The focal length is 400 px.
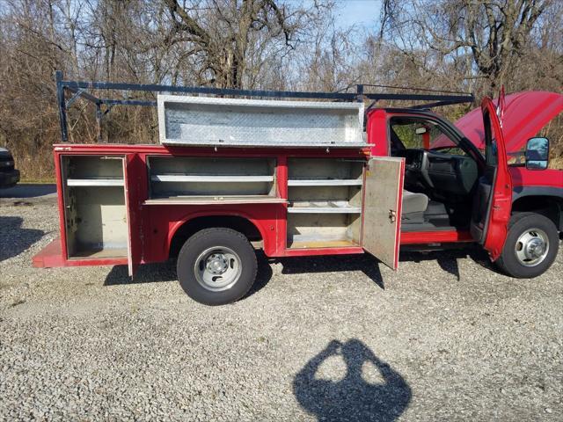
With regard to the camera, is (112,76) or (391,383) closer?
(391,383)

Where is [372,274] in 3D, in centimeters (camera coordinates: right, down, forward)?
(115, 80, 507)

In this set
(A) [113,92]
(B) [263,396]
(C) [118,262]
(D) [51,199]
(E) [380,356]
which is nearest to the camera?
(B) [263,396]

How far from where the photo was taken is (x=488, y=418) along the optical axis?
8.45 feet

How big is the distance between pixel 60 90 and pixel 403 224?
410 centimetres

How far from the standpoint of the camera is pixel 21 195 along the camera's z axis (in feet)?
34.0

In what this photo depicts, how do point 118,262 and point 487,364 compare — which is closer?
point 487,364

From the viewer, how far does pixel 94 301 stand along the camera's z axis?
4.19 m

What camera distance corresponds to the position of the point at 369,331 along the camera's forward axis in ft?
12.0

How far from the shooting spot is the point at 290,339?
3520 millimetres

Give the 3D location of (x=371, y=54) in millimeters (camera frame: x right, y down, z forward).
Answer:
(3670, -6391, 16375)

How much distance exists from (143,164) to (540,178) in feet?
14.9

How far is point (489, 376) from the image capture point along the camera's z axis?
9.95 feet

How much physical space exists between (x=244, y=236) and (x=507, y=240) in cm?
310

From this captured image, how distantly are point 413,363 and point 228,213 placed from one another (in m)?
2.20

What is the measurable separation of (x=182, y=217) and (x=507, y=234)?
3.65 metres

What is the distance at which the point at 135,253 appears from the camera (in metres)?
3.88

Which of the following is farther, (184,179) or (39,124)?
(39,124)

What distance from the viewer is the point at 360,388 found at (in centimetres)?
288

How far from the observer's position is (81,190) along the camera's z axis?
4074 millimetres

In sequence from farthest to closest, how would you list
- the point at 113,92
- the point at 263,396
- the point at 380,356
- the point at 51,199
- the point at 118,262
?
1. the point at 113,92
2. the point at 51,199
3. the point at 118,262
4. the point at 380,356
5. the point at 263,396

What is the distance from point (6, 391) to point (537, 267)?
17.9ft

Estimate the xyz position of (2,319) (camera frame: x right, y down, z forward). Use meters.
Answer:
(-2.61, 1.01, 3.76)
